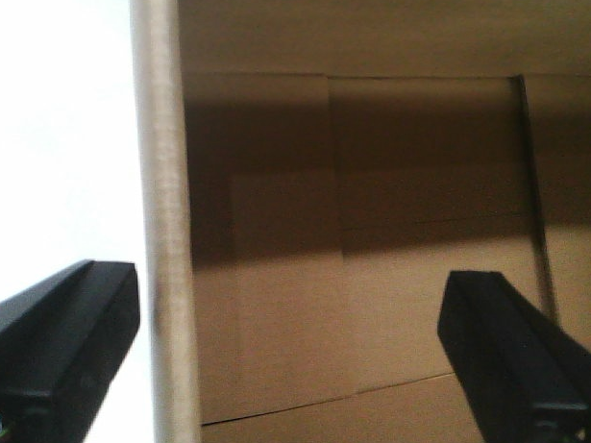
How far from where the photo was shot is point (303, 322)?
13.68 inches

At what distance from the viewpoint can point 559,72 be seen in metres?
0.424

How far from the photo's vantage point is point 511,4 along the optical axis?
292 mm

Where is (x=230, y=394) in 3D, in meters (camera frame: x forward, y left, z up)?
(0.325, 0.044, -0.115)

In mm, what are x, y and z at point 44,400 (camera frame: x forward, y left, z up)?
(78, 40, -29)

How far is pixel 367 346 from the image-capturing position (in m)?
0.365

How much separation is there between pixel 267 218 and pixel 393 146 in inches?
4.90

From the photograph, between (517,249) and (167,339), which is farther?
(517,249)

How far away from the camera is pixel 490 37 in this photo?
1.110ft

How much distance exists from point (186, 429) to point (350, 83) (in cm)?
32.5

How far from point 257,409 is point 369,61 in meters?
0.261

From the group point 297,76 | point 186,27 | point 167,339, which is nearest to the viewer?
point 167,339

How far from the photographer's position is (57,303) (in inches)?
3.94

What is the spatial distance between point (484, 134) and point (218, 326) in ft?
0.905

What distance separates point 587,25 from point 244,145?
25.8 cm

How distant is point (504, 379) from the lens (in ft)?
0.304

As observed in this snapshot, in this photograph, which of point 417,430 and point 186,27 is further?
point 417,430

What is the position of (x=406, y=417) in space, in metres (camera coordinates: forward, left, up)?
(0.366, -0.082, -0.145)

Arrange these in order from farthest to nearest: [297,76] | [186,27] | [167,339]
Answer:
[297,76] → [186,27] → [167,339]

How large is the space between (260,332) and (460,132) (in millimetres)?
237

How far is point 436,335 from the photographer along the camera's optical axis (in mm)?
383

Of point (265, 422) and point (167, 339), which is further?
point (265, 422)

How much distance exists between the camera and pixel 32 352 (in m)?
0.087
